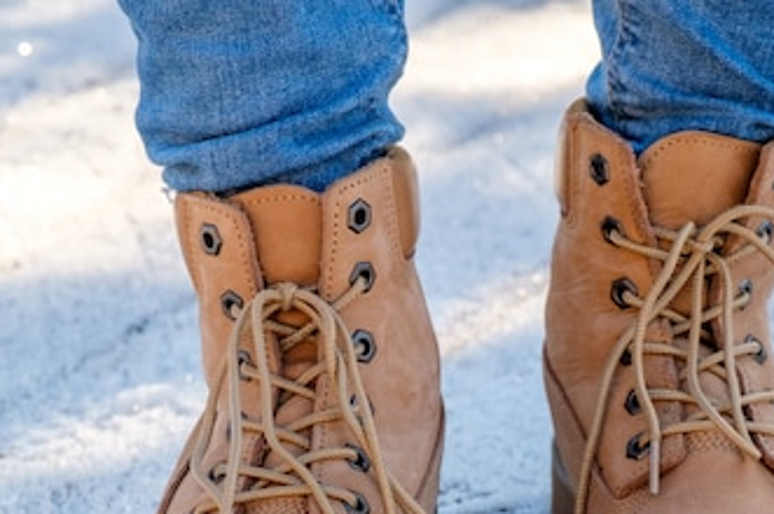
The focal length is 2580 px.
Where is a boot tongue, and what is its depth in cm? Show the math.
Pixel: (695, 176)
Edges: (644, 195), (756, 155)
Apparent size = sqrt((756 - 644)**2 + (195 - 155)**2) = 119 px
Real size ~ 4.5 cm
Depth = focal length * real size / apparent size = 2580 * 4.5 / 119 = 97.6 cm
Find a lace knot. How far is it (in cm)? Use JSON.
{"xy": [698, 351], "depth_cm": 99.3}
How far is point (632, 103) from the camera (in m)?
0.98
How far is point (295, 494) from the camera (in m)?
0.95
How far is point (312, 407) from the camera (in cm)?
97.1
